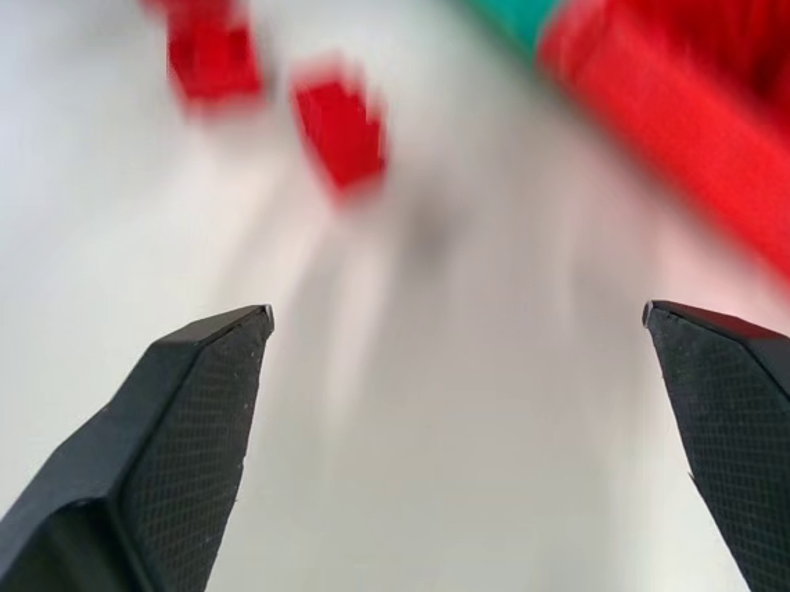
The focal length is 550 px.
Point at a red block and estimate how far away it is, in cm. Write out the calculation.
Position in the image: (343, 131)
Edge pixels: (322, 78), (366, 183)
Size in the image = √((366 - 322)² + (183 - 78)²) = 114 px
True size ≈ 3.7 cm
Depth = focal length · true size / size in the image = 550 · 3.7 / 114 = 17.9 cm
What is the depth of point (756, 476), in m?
0.070
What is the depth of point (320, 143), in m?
0.173
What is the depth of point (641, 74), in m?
0.159
